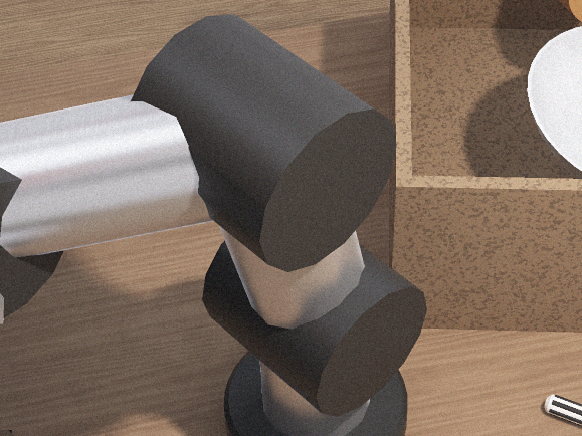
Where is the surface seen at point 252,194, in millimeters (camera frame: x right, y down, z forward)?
(-21, -13, 713)

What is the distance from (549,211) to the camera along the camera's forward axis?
3.248 ft

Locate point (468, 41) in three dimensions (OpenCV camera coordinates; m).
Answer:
(0.181, -0.180, 1.344)

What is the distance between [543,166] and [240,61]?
21.51 inches

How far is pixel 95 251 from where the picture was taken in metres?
1.17

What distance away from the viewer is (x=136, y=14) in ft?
8.09

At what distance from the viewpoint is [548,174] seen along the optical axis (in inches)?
47.84

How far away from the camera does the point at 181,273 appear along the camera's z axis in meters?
1.15

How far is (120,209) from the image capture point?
0.76 m

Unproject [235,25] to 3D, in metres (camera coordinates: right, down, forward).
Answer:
(-0.032, -0.113, 0.775)

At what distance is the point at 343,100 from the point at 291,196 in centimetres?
6.1

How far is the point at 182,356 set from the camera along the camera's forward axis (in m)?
1.09

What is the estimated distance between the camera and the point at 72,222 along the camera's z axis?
76.0 cm

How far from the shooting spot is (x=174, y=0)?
249.0 cm
